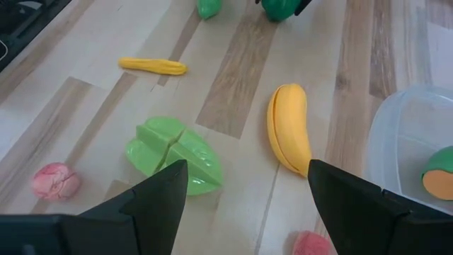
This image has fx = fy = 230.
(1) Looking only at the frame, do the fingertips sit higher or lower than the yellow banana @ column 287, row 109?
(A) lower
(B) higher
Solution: (A) lower
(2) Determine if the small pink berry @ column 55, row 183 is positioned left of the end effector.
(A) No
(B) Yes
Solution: (B) Yes
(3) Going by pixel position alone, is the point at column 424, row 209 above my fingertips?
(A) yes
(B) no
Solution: (B) no
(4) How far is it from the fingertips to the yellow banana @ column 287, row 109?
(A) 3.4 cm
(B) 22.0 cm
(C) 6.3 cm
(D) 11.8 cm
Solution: (D) 11.8 cm
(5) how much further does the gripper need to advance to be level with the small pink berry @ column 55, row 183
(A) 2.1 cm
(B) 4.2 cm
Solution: (B) 4.2 cm
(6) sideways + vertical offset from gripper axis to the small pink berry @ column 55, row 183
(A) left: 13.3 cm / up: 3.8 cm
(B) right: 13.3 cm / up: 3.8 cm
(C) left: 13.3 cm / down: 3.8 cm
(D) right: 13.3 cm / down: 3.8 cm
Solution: (C) left: 13.3 cm / down: 3.8 cm
